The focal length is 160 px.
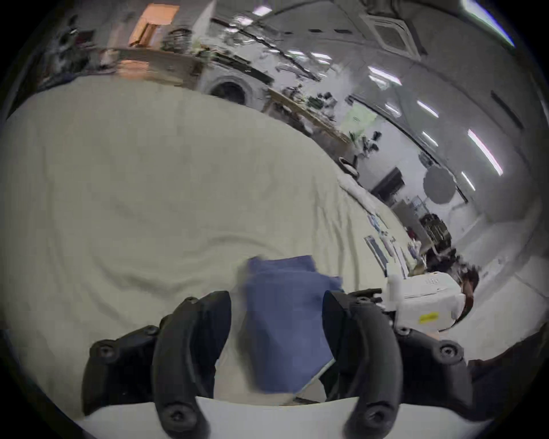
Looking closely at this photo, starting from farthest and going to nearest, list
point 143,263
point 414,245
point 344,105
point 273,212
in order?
point 344,105 > point 414,245 > point 273,212 > point 143,263

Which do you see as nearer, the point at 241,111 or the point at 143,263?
the point at 143,263

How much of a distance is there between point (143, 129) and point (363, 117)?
5.791 meters

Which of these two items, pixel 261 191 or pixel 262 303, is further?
pixel 261 191

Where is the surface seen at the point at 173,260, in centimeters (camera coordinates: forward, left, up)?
(16.5, 11.9, -4.8)

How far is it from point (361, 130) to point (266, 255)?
5.464 metres

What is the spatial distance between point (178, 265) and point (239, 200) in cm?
16.7

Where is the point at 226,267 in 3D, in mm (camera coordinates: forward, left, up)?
(203, 64, -63)

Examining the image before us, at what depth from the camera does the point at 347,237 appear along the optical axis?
46.3cm

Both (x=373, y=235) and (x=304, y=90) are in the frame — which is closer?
(x=373, y=235)

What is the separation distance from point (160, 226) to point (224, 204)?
0.116 m

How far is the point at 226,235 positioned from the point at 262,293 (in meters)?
0.099

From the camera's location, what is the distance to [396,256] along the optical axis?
0.663 m

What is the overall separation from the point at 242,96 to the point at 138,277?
5.206ft

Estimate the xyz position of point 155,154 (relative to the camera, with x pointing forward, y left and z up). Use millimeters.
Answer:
(233, 222, 122)

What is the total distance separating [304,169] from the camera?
601mm

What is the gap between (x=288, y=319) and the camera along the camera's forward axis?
191mm

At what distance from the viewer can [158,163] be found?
9.01 inches

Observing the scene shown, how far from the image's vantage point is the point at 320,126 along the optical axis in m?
1.730

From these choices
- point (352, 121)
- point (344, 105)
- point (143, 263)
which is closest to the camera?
point (143, 263)

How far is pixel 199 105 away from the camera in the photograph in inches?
19.23

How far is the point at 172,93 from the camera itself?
451mm

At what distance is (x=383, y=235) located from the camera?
25.60 inches
